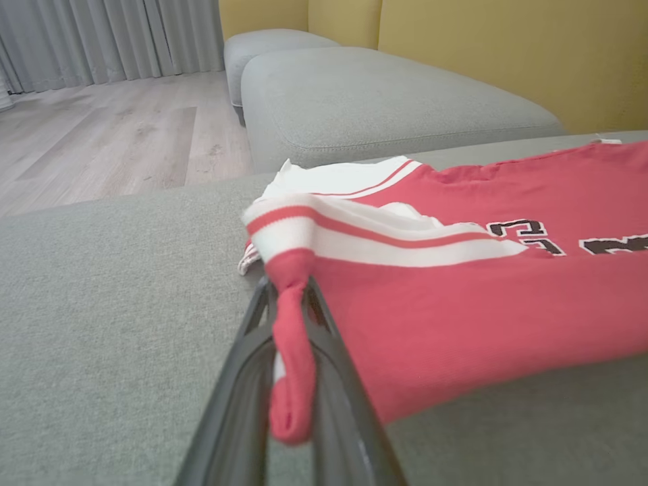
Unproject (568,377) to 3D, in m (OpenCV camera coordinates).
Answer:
(0.115, 0.063, 0.161)

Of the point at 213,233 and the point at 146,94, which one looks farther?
the point at 146,94

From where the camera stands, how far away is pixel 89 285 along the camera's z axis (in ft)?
0.682

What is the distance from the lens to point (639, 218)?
10.02 inches

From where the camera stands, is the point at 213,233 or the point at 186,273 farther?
the point at 213,233

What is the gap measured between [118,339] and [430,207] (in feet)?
0.771

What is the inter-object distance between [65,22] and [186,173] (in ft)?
8.850

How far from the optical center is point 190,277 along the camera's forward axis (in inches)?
8.34

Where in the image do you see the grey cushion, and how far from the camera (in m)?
(23, 325), 0.180 m

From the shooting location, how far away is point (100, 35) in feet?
8.901

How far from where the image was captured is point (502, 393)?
15.4 cm

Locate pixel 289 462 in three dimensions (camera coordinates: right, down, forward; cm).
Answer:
(-1.4, 8.8, 12.6)

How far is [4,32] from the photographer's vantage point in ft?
8.075

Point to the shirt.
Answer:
(496, 303)

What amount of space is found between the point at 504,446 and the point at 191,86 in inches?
118.44

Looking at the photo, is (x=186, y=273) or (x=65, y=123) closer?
(x=186, y=273)

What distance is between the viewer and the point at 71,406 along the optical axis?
0.140 m

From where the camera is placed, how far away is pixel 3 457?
0.120 m

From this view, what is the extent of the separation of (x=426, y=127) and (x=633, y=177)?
1.069ft
